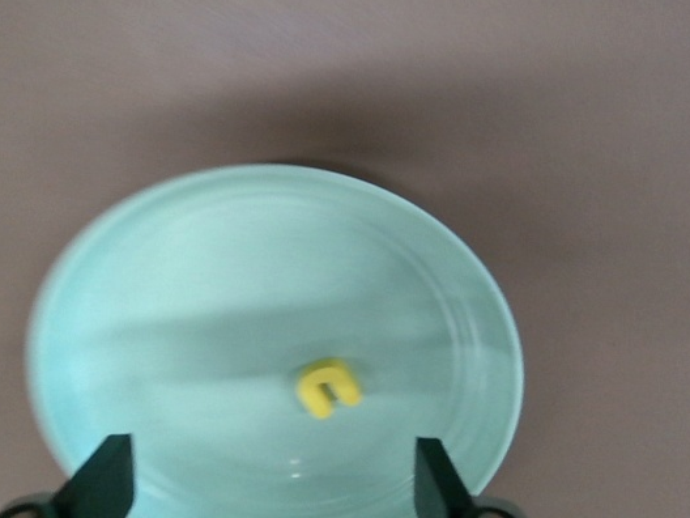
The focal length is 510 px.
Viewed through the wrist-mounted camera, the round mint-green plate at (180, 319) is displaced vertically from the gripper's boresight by 0.032m up.
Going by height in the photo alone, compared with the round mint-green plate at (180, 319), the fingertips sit lower.
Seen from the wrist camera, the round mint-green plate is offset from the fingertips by 0.045m left.
